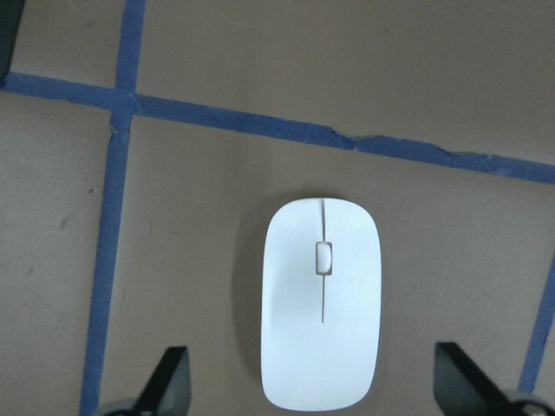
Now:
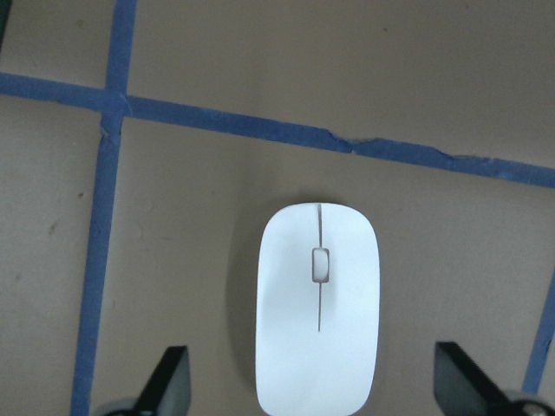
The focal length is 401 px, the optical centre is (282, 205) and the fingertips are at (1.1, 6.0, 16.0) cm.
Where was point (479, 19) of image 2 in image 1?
[476, 20]
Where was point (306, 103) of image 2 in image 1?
[309, 101]
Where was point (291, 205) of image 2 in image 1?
[295, 201]
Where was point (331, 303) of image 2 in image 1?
[334, 296]
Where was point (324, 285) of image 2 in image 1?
[327, 278]
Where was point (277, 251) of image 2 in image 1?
[281, 245]
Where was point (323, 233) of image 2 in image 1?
[326, 227]
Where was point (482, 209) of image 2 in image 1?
[481, 204]
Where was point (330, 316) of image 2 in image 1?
[333, 308]
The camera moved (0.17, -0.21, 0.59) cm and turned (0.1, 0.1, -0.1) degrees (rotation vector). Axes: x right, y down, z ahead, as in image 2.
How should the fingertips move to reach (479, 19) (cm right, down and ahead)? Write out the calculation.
Match in image 1: (476, 20)
Lens distortion: small
With the camera's turn undone = (476, 20) rotated by (-0.1, -0.1, 0.1) degrees = (475, 21)
Shift in x = 475 - 479 = -4 px, too small to triangulate
Estimated depth ~ 19.3 cm
Right of the camera = (x - centre x) * depth / focal length = (479 - 282) * 19.3 / 401 = 9.5 cm
Down from the camera = (y - centre y) * depth / focal length = (19 - 205) * 19.3 / 401 = -9.0 cm
From the fingertips = (right, down, depth) - fingertips = (9.5, -9.0, 19.3) - (1.1, 6.0, 16.0) = (8.4, -15.0, 3.3) cm
If I closed now, would that point be between the fingertips? no
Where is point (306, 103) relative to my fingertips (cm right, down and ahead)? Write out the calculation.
Match in image 1: (309, 101)
Lens distortion: small
With the camera's turn undone = (309, 101) rotated by (-0.1, -0.1, 0.1) degrees = (308, 102)
Shift in x = 308 - 306 = 2 px, too small to triangulate
Estimated depth ~ 19.4 cm
Right of the camera = (x - centre x) * depth / focal length = (306 - 282) * 19.4 / 401 = 1.2 cm
Down from the camera = (y - centre y) * depth / focal length = (103 - 205) * 19.4 / 401 = -4.9 cm
From the fingertips = (right, down, depth) - fingertips = (1.2, -4.9, 19.4) - (1.1, 6.0, 16.0) = (0.1, -10.9, 3.4) cm
If I closed now, would that point be between the fingertips? no
